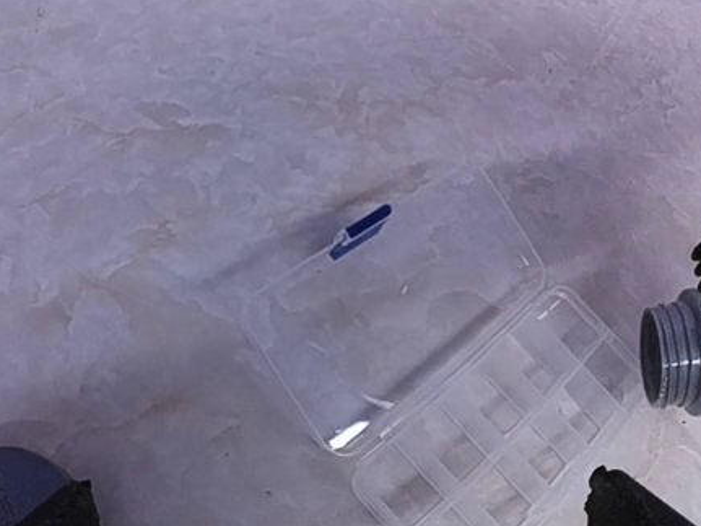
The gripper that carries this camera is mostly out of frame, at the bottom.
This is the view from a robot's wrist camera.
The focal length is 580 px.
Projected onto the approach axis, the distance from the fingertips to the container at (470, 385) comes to 11.2 centimetres.
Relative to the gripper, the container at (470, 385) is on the right.
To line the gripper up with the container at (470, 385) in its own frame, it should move 5.4 centimetres right and 6.9 centimetres down.
